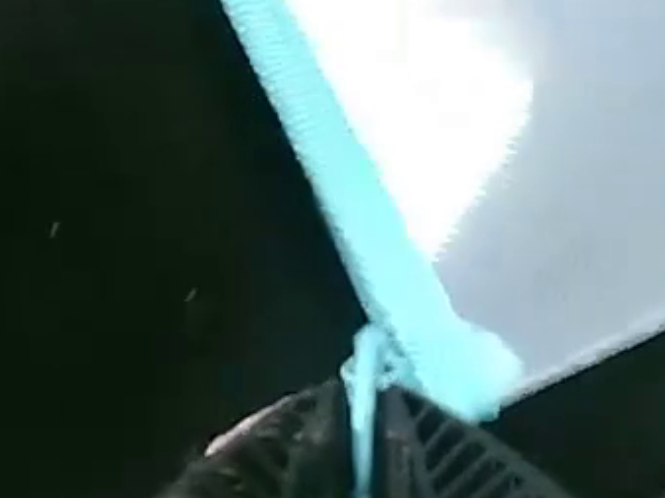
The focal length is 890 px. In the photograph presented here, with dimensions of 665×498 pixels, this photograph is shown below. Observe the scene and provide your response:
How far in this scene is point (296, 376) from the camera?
0.177 m

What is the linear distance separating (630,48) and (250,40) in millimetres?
81

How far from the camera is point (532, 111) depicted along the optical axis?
18.7 cm

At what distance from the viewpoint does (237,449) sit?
0.366 ft

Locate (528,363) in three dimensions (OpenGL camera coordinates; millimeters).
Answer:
(40, -23, -178)

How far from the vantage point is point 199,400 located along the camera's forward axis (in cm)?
17.6

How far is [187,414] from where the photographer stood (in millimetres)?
176

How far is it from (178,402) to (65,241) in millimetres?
38

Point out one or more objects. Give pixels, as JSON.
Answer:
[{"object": "thin blue pull cord", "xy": [368, 380]}]

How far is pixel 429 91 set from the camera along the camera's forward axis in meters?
0.188

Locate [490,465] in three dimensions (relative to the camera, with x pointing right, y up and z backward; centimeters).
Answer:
(2.0, -2.7, -11.0)

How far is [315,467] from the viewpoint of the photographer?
0.114 meters

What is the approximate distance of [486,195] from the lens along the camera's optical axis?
185 mm

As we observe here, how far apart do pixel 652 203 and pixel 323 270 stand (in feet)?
0.232

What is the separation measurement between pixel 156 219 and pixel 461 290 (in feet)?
0.205
